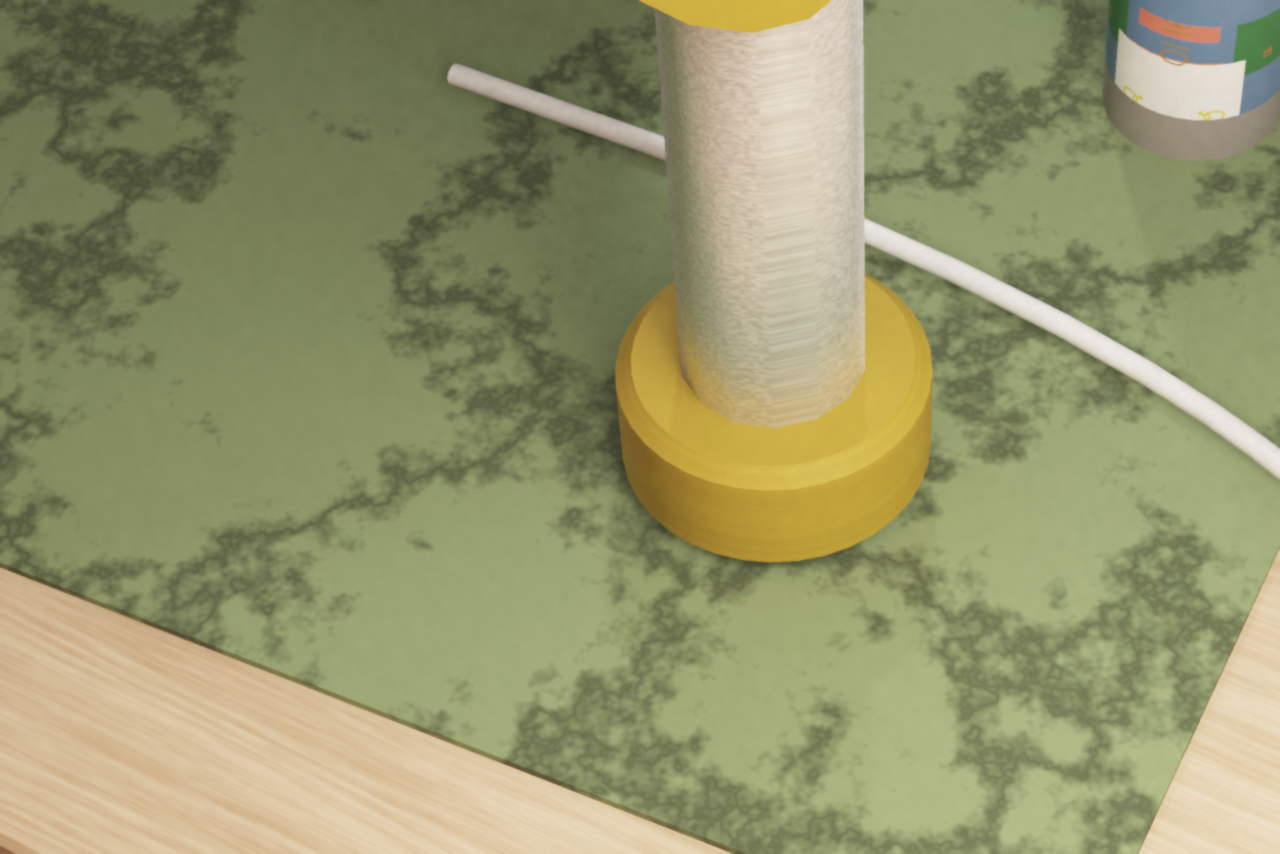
Judging by eye, pixel (467, 67) is 85.7 cm from the camera.
Measured point to point, pixel (507, 80) and pixel (45, 213) are 13.2 cm apart.
The range from the camera to pixel (393, 133) is 84.9 cm.
